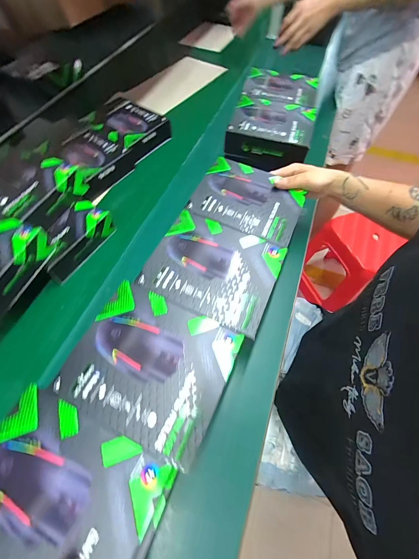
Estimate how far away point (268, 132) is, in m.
0.562
